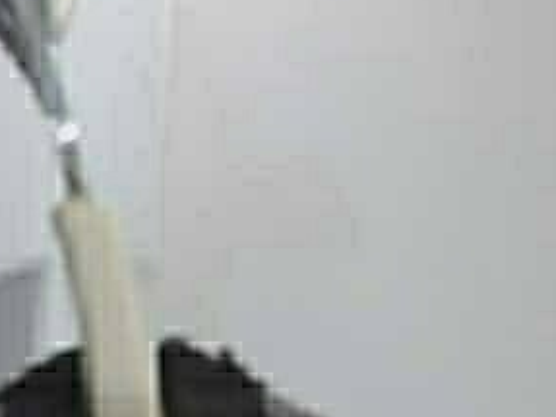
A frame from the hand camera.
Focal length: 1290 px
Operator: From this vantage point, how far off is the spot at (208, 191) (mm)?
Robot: about 1133 mm
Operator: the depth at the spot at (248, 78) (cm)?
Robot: about 113 cm
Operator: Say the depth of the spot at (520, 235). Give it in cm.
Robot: about 116 cm
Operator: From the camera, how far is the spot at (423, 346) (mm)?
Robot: about 1152 mm
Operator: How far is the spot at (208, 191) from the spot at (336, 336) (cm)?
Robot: about 17 cm
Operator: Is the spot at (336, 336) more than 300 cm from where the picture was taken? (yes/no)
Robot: no
